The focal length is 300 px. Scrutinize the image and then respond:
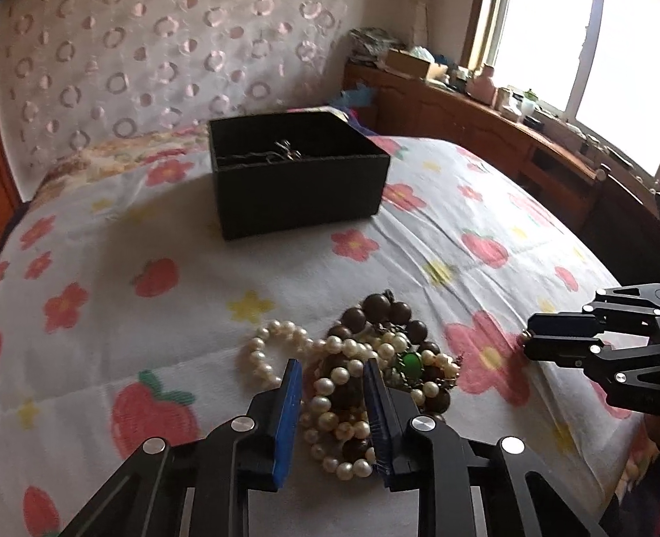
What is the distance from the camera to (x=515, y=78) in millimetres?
1335

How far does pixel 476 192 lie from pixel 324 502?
0.35 m

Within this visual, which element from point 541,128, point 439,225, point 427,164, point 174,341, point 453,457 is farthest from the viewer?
point 541,128

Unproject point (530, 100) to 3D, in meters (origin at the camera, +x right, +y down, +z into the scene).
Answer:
(1.076, -0.943, 1.147)

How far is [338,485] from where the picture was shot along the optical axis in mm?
102

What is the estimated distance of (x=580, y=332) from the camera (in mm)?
144

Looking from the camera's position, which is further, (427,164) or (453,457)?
(427,164)

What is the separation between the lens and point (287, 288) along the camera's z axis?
179 mm

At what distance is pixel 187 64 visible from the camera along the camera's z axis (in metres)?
1.37

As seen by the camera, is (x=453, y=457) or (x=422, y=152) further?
(x=422, y=152)

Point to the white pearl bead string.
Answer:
[334,414]

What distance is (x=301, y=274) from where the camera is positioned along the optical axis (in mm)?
189

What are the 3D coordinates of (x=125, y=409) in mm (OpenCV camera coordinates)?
(-103, 67, 110)

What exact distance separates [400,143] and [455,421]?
1.251ft

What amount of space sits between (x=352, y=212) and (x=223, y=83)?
1.93 meters

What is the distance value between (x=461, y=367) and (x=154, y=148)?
1234 millimetres

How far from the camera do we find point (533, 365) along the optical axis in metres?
0.15

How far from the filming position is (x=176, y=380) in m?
0.13
